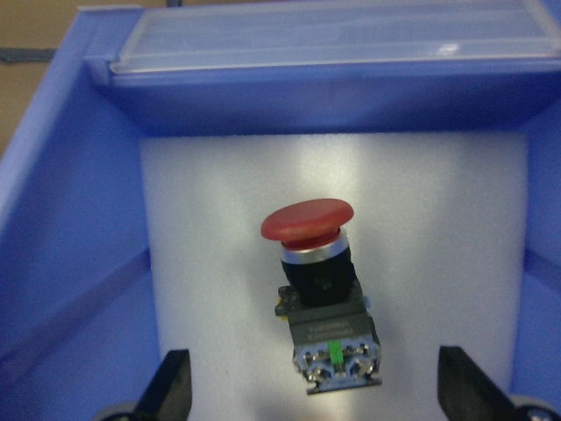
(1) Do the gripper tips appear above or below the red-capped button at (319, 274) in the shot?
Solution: In the shot, the gripper tips are below the red-capped button at (319, 274).
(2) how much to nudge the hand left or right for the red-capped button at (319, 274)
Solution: That's 0.4 cm to the right.
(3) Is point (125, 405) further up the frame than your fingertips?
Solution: No.
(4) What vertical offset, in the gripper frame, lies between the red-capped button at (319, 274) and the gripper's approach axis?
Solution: 2.8 cm up.
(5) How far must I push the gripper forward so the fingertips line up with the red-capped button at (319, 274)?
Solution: Roughly 1.9 cm ahead of the tips.
